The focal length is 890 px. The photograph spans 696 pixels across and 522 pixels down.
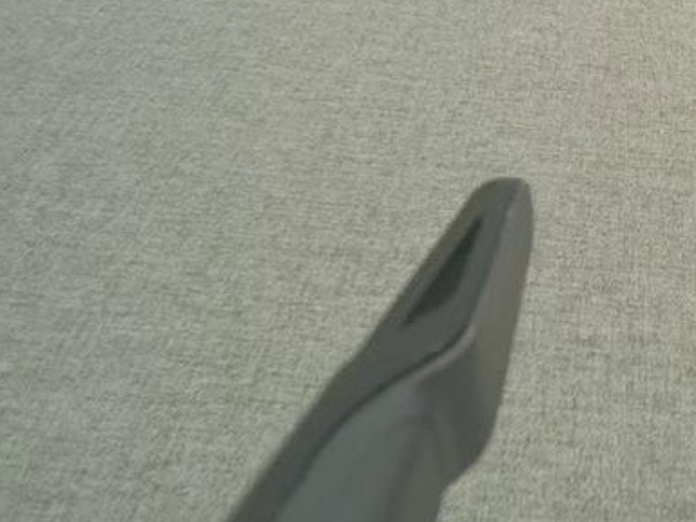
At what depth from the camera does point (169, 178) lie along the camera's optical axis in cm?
25.1

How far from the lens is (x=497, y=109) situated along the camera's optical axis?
254 mm

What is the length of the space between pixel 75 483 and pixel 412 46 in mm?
152

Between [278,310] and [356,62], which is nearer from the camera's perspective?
[278,310]

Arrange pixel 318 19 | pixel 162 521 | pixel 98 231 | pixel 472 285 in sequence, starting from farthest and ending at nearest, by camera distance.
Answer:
pixel 318 19 → pixel 98 231 → pixel 162 521 → pixel 472 285

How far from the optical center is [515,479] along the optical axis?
0.18 metres

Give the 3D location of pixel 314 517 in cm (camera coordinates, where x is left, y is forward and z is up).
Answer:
(0.2, 7.2, -1.9)

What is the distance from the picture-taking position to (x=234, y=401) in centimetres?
20.2

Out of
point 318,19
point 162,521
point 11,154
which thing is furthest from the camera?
point 318,19

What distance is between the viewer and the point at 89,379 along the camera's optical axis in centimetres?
21.3

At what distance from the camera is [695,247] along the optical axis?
20.8cm

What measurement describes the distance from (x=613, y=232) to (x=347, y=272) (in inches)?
2.52

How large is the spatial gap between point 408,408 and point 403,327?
0.40 inches

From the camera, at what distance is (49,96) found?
283mm

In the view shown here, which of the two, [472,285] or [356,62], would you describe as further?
[356,62]

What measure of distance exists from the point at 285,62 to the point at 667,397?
0.16 metres

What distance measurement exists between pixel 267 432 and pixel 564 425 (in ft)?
0.19

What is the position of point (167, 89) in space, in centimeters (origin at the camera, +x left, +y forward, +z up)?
(4.9, 27.9, 5.0)

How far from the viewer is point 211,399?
20.4 cm

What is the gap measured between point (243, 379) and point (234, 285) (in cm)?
2.7

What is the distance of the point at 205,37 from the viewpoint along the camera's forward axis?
296mm

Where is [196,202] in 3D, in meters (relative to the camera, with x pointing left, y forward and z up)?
(0.035, 0.244, 0.015)

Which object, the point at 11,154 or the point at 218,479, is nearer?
the point at 218,479
